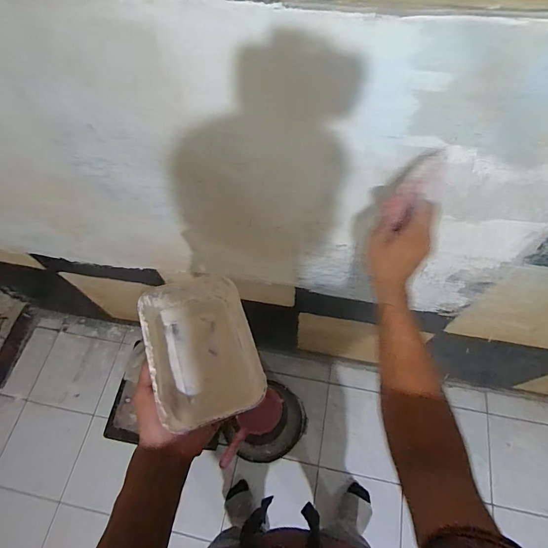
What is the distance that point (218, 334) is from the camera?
1.553 feet

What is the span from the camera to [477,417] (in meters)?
1.337

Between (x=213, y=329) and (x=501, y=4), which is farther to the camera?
(x=213, y=329)

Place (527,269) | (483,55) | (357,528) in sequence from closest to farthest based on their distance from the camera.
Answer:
1. (483,55)
2. (527,269)
3. (357,528)

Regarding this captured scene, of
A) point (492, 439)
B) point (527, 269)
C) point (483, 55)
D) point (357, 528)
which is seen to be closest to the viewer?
point (483, 55)

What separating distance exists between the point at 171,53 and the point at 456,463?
1.828 ft

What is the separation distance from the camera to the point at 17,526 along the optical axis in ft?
3.928

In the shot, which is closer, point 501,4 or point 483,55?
point 501,4

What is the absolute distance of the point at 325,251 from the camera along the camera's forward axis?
73.8 centimetres

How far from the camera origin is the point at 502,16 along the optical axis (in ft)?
1.076

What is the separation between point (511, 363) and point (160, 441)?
1.072 meters

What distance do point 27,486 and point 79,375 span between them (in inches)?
15.05

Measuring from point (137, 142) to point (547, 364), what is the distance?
1.201 meters

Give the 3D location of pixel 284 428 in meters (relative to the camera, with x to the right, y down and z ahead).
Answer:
(0.033, 0.499, 1.180)

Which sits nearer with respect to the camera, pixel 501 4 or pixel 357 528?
pixel 501 4

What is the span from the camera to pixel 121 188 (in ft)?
2.132

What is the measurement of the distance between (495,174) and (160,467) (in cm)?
54.6

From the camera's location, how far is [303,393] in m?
1.409

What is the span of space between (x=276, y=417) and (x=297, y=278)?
50.8cm

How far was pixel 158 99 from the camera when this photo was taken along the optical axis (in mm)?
474

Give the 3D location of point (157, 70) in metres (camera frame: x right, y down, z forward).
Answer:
(-0.141, -0.245, 0.440)

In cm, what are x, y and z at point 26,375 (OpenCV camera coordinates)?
(-94.8, 39.0, 140.1)

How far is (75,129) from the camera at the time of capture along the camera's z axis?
0.555 metres
